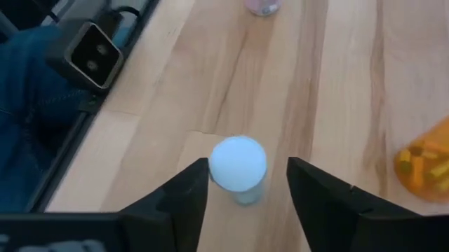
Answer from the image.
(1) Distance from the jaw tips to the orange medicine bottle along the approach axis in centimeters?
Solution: 2.5 centimetres.
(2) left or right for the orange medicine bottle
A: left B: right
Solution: B: right
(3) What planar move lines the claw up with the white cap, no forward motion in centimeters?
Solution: Left by 0.5 centimetres, up by 0.7 centimetres.
